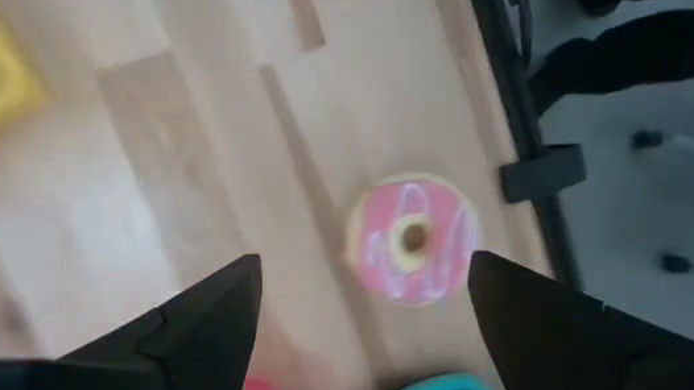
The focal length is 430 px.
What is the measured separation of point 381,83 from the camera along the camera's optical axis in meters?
0.274

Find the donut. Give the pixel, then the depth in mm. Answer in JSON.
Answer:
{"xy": [410, 240], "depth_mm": 256}

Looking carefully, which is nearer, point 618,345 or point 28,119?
point 618,345

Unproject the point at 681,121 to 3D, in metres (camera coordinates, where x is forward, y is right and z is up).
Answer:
(1.061, 0.816, 0.179)

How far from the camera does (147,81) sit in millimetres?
247

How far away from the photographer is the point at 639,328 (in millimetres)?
68

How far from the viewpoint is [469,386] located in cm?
29.0

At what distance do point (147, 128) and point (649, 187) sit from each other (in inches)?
45.40

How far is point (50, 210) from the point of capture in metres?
0.242

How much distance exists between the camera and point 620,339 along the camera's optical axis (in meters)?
0.064

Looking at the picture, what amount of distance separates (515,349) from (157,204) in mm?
225

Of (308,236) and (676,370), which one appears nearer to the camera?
(676,370)

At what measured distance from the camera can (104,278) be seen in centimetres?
25.1

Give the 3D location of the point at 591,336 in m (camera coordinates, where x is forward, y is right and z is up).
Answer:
(0.066, 0.037, -0.022)

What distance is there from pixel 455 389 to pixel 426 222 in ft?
0.391

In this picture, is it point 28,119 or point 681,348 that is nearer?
point 681,348

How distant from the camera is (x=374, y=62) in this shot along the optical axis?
27.1 cm

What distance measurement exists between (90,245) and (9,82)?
0.339ft
